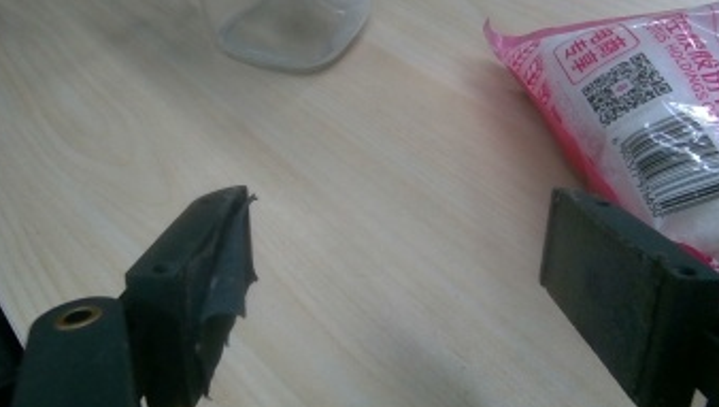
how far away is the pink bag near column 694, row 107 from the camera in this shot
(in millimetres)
134 millimetres
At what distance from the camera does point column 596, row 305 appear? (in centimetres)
8.4 centimetres
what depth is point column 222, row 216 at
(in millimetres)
83 millimetres
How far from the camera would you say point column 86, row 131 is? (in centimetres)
20.3 centimetres
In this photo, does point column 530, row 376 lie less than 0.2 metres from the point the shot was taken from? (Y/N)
Y
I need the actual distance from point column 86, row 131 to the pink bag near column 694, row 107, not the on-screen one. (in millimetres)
230 millimetres
